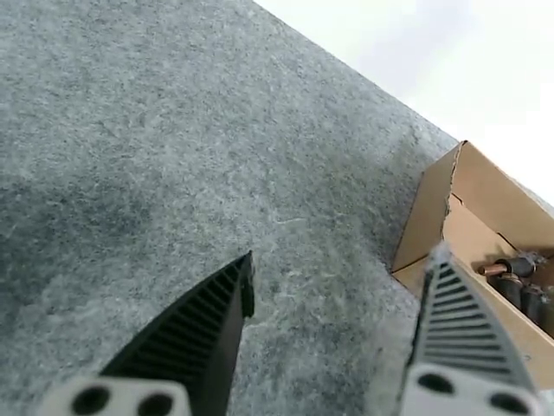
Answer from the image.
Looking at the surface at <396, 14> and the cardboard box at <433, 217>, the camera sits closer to the cardboard box at <433, 217>.
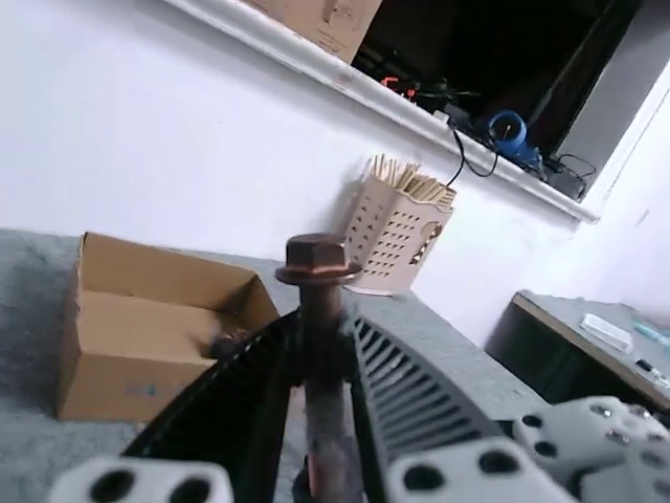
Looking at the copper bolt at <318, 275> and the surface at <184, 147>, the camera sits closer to the copper bolt at <318, 275>.
